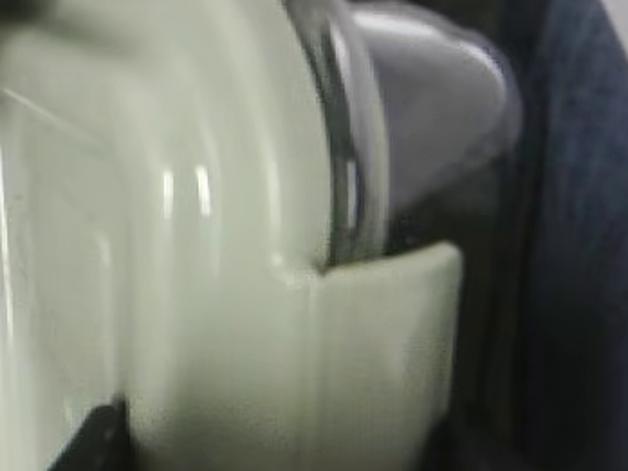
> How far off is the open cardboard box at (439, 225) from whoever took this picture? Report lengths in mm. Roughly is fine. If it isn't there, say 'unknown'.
unknown
